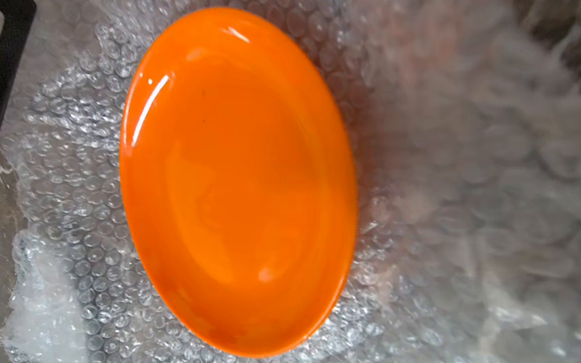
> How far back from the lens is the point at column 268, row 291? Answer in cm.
~15.6 cm
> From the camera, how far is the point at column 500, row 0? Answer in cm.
~10.8 cm
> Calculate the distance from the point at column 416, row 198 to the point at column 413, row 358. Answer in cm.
~6.0 cm
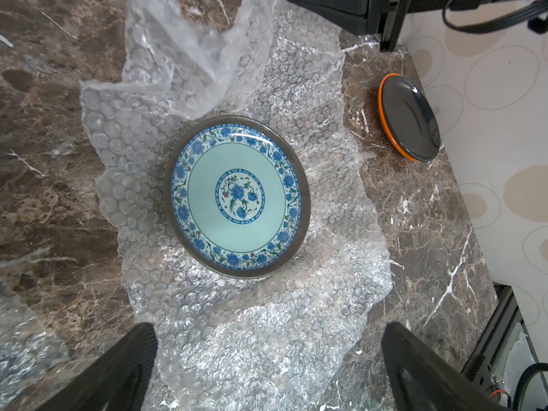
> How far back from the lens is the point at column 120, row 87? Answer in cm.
~19.8 cm
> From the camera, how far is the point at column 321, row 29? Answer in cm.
~35.7 cm
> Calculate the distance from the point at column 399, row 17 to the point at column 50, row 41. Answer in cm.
~27.5 cm
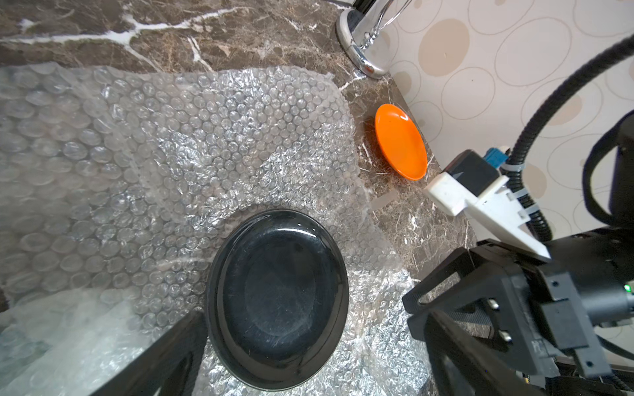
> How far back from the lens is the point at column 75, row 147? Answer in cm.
~17.1 cm
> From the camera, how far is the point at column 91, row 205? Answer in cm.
~16.7 cm
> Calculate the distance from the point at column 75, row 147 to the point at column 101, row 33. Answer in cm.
~11.2 cm
